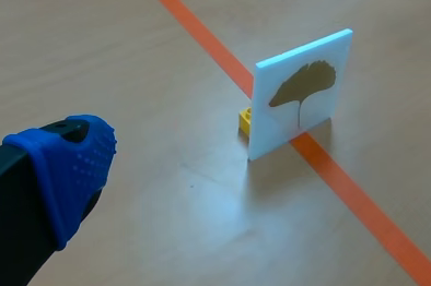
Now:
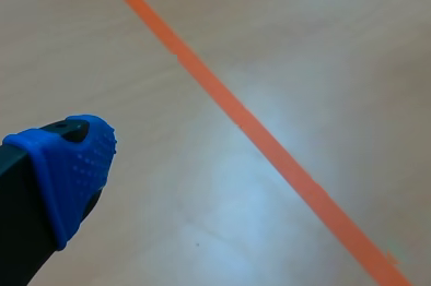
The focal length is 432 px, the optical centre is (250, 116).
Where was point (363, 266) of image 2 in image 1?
[349, 207]
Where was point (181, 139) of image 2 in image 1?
[177, 91]
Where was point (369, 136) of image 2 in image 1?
[358, 91]
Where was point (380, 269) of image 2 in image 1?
[364, 210]
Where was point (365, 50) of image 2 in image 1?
[358, 11]
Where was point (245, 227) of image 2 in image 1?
[238, 171]
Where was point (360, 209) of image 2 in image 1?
[348, 156]
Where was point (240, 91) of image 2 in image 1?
[235, 47]
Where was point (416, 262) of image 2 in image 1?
[399, 204]
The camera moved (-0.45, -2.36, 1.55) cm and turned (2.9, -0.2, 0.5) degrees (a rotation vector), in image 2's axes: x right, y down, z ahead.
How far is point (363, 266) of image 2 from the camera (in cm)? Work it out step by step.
Same point in image 1: (349, 207)
Lens distortion: small
Without the rotation = (349, 207) rotated by (-2.9, 0.2, -0.5) degrees = (353, 229)
Shift in y = 229 - 266 = -37 px
Pixels from centre = 229 - 116 = 113 px
Depth = (focal length × move down - pixels from centre × move ahead) / shift = (432 × (-2.36) - 113 × 1.55) / (-37) = (-1019.52 - 175.15) / (-37) = -1194.67 / (-37) = 32.3 cm
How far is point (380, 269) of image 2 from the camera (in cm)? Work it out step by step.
Same point in image 1: (364, 210)
Lens distortion: small
Without the rotation = (364, 210) rotated by (-2.9, 0.2, -0.5) degrees = (368, 232)
Shift in y = 232 - 269 = -37 px
Pixels from centre = 232 - 116 = 116 px
Depth = (focal length × move down - pixels from centre × move ahead) / shift = (432 × (-2.36) - 116 × 1.55) / (-37) = (-1019.52 - 179.8) / (-37) = -1199.32 / (-37) = 32.4 cm
